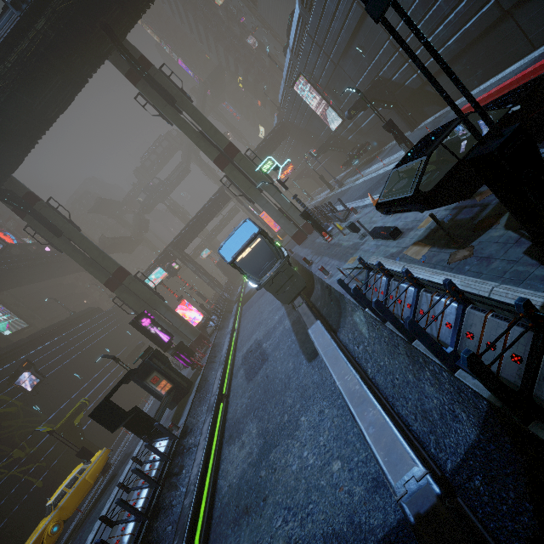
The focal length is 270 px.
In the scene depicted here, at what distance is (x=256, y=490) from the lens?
7.82 meters

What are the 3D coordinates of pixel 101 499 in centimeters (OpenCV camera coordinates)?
(-967, 1290, 1543)

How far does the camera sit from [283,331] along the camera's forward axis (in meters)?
15.4

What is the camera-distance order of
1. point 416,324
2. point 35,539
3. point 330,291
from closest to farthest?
point 416,324, point 330,291, point 35,539

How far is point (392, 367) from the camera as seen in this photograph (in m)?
6.75

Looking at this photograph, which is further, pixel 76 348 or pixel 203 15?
pixel 203 15

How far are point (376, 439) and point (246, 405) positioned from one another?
8.28m

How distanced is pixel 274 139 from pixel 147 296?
31.1 m

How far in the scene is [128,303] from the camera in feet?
77.7

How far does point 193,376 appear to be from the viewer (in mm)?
19984

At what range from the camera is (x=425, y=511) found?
3.78 meters

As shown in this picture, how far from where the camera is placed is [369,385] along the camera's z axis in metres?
7.05

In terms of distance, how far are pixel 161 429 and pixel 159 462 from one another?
1420 millimetres

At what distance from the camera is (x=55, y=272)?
4538 centimetres

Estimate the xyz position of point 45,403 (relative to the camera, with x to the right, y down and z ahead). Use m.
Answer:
(-20.48, 11.87, 24.59)

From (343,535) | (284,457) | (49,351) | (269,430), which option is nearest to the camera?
(343,535)

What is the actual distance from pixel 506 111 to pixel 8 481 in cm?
3170

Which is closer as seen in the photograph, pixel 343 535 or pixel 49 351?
pixel 343 535

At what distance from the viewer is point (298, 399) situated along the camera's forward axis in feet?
30.9

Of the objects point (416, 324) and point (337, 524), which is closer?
point (416, 324)

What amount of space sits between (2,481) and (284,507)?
23.6 metres

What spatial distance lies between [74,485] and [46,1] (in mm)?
27245

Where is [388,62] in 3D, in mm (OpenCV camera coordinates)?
(8345, -15069, 19562)
